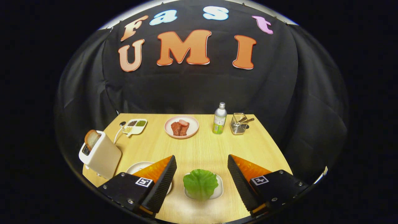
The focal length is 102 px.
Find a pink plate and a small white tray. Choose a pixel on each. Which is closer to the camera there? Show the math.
Pink plate: pixel (193, 126), depth ≈ 63.7 cm
Small white tray: pixel (219, 189), depth ≈ 27.8 cm
Compare the depths: 27.8 < 63.7
Closer to the camera: small white tray
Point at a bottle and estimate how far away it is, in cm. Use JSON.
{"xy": [219, 119], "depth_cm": 51.9}
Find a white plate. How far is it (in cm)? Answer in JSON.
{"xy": [138, 167], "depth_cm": 32.0}
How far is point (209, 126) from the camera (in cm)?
65.8
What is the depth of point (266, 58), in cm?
55.4
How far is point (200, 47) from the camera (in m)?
0.540
